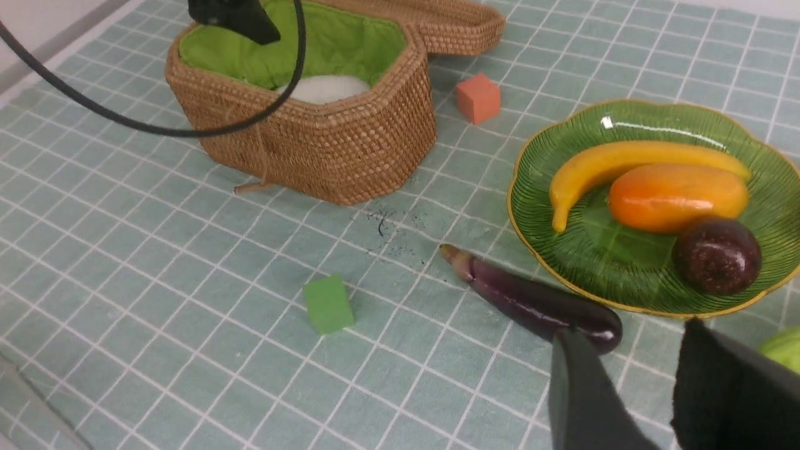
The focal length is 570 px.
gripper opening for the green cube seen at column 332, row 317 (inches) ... 1.4
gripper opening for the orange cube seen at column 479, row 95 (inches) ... 2.0
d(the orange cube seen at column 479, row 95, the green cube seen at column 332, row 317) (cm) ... 30.1
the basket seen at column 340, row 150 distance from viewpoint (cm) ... 52.8
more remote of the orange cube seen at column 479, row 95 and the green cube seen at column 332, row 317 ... orange cube
